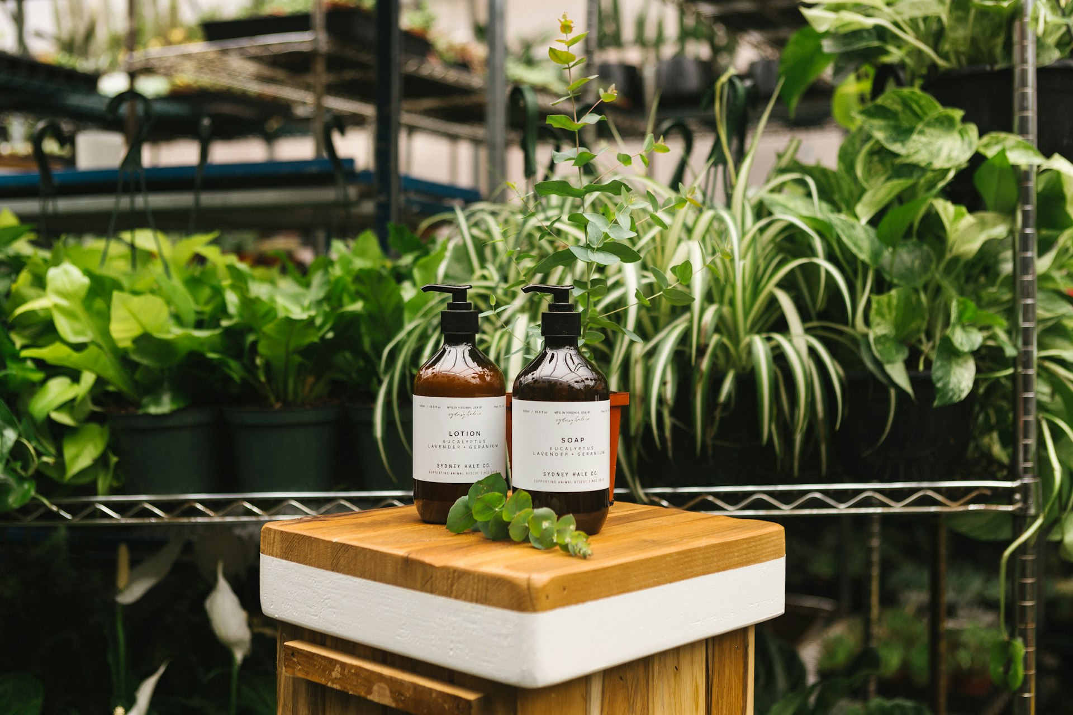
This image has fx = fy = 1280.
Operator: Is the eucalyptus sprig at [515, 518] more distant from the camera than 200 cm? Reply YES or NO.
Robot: NO.
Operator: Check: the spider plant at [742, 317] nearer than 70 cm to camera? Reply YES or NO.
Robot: NO.
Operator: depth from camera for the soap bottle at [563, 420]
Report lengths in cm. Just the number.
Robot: 102.8
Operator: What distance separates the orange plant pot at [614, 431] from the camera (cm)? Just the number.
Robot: 114.4
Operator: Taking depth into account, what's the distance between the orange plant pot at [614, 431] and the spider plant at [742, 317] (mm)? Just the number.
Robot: 353
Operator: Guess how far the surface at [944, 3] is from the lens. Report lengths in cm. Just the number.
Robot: 150.2
